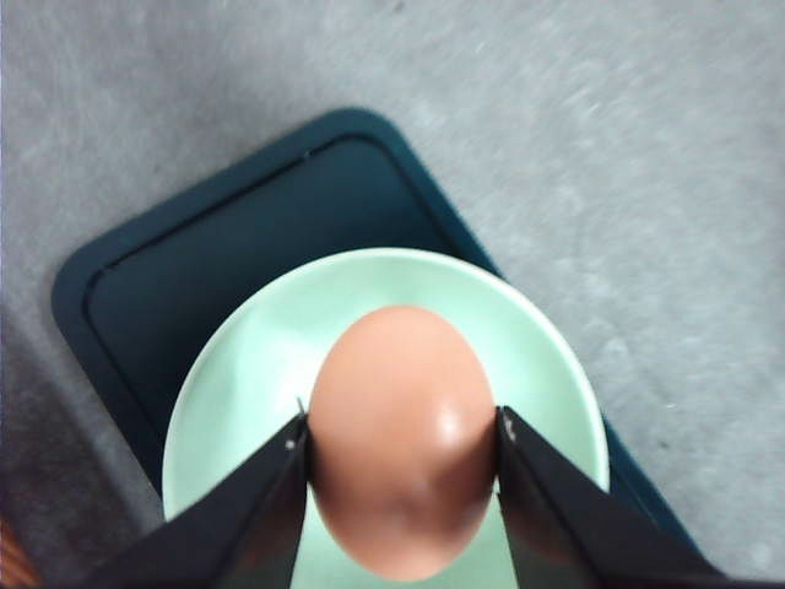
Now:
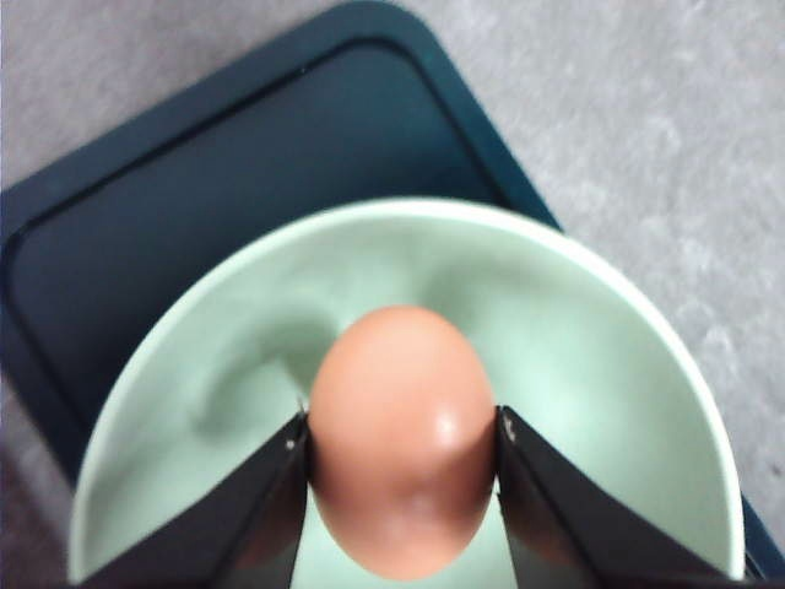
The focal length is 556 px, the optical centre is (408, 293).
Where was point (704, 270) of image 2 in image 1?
[604, 297]
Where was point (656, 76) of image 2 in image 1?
[563, 158]
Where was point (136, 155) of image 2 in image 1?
[185, 217]
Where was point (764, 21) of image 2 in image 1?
[643, 116]
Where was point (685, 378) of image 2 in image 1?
[564, 358]
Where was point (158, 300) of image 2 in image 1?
[199, 322]
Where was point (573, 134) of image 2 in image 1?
[504, 200]
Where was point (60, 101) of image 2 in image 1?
[126, 179]
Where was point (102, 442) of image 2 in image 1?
[178, 404]
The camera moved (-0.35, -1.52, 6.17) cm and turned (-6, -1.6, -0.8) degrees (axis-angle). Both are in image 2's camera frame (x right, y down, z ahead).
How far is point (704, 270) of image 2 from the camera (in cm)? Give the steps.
Same point in image 1: (604, 297)
Lens distortion: small
Corrected for the turn = (604, 297) rotated by (6, 1.6, 0.8) degrees = (623, 241)
Parallax in x = 623 - 704 = -81 px
Pixels from centre = 623 - 408 = 215 px
Depth = (focal length * move right - pixels from centre * move ahead) / parallax = (556 * (-0.35) - 215 * 6.17) / (-81) = (-194.6 - 1326.55) / (-81) = -1521.15 / (-81) = 18.8 cm
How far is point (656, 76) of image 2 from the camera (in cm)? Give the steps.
Same point in image 1: (563, 158)
Lens distortion: small
Corrected for the turn = (563, 158) rotated by (6, 1.6, 0.8) degrees = (587, 95)
Parallax in x = 587 - 656 = -69 px
Pixels from centre = 587 - 408 = 179 px
Depth = (focal length * move right - pixels from centre * move ahead) / parallax = (556 * (-0.35) - 179 * 6.17) / (-69) = (-194.6 - 1104.43) / (-69) = -1299.03 / (-69) = 18.8 cm
